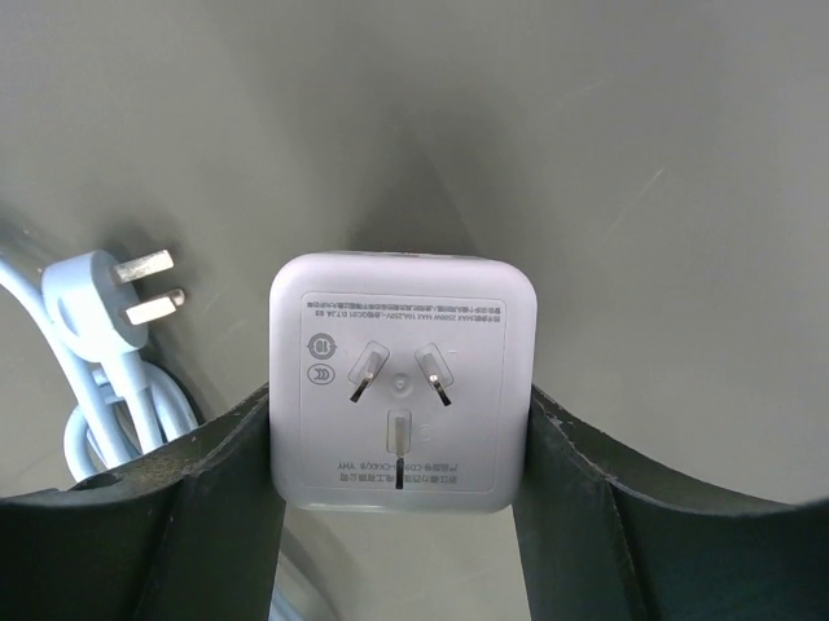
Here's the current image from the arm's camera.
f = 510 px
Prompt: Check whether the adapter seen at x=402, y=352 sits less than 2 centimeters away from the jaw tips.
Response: No

